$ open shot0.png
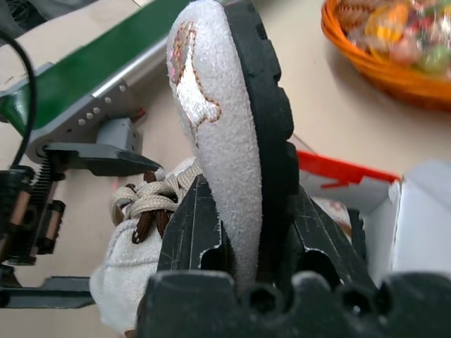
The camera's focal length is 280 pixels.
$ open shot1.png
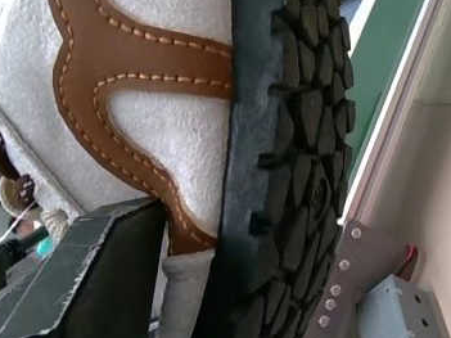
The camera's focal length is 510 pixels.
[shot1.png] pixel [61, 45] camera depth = 103 mm
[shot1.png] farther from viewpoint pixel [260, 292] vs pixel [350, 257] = pixel [350, 257]
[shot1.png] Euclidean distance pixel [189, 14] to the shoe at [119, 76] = 18 mm
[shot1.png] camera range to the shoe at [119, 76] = 100 mm
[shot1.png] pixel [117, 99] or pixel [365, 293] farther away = pixel [365, 293]
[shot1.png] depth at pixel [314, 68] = 111 mm
